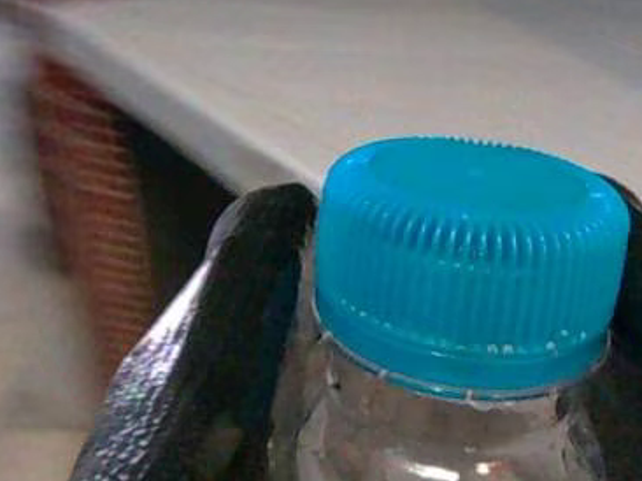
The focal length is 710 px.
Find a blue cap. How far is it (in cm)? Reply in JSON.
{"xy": [472, 250], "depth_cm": 6.1}
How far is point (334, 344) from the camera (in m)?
0.07
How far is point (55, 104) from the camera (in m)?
0.81
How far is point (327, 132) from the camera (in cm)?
41.3
